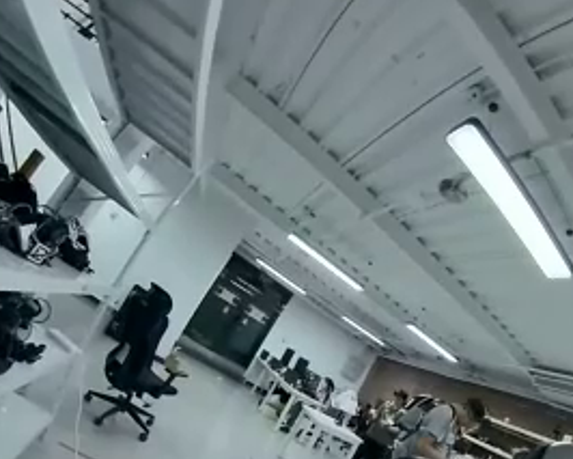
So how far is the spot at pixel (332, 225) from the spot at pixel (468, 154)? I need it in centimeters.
278 centimetres

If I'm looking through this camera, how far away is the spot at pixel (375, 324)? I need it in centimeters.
454 centimetres

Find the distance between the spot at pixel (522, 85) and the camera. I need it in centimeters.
126 centimetres

